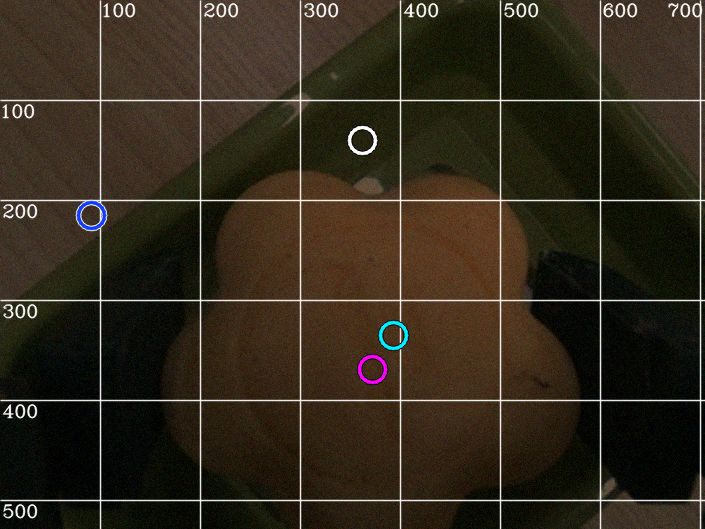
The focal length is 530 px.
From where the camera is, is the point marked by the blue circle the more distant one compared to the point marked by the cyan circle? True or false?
True.
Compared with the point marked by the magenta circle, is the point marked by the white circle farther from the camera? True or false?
True.
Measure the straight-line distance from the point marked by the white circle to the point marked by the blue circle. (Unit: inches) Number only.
2.7
